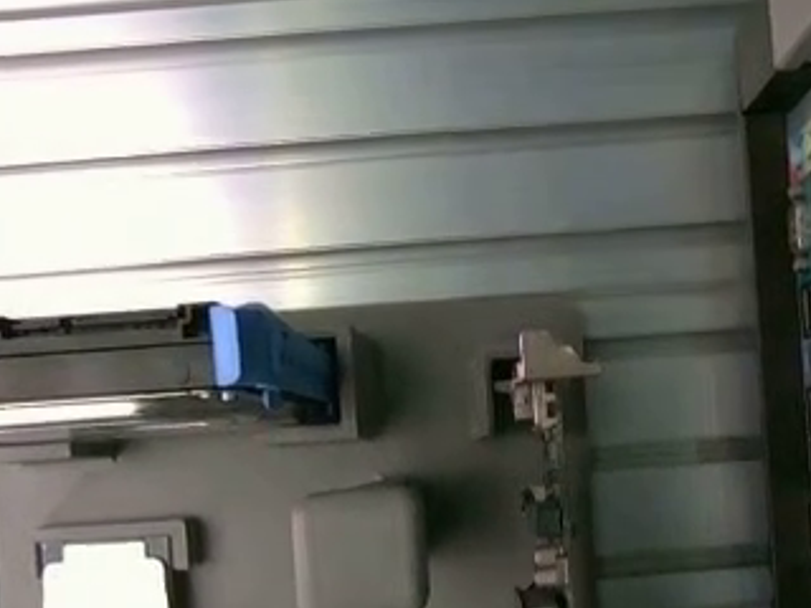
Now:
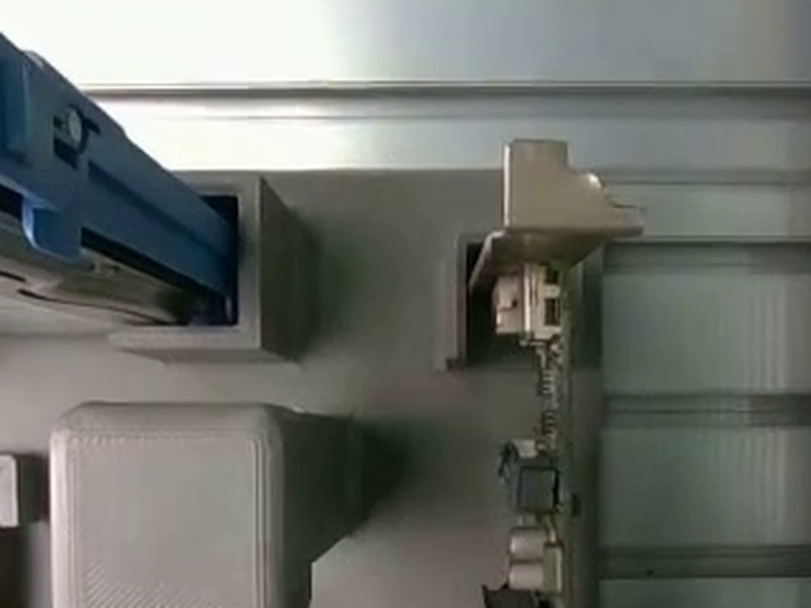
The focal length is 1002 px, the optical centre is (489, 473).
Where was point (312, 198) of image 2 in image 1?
[376, 324]
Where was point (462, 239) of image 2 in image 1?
[487, 356]
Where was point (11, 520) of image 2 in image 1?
[183, 565]
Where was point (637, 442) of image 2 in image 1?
[617, 479]
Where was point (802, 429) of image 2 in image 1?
[732, 463]
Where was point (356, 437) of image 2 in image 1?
[418, 490]
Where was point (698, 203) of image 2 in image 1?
[647, 309]
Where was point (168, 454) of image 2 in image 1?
[358, 519]
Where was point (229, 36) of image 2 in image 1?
[310, 215]
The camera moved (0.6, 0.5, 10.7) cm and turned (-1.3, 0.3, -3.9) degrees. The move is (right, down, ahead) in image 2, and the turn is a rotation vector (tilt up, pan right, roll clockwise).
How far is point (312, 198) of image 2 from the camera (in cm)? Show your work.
In image 1: (376, 324)
Lens distortion: small
With the camera's turn undone = (376, 324) rotated by (1.3, -0.3, 3.9) degrees = (381, 293)
Parallax in y = 293 − 198 = 95 px
Pixels from centre = 293 − 473 = -180 px
Depth = (focal length × move down − pixels from centre × move ahead) ÷ parallax = (1002 × 0.5 − (-180) × 10.7) ÷ 95 = (501 − (-1926)) ÷ 95 = 2427 ÷ 95 = 25.5 cm
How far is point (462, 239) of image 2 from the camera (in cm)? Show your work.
In image 1: (487, 356)
Lens distortion: small
With the camera's turn undone = (487, 356) rotated by (1.3, -0.3, 3.9) degrees = (491, 333)
Parallax in y = 333 − 239 = 94 px
Pixels from centre = 333 − 473 = -140 px
Depth = (focal length × move down − pixels from centre × move ahead) ÷ parallax = (1002 × 0.5 − (-140) × 10.7) ÷ 94 = (501 − (-1498)) ÷ 94 = 1999 ÷ 94 = 21.3 cm
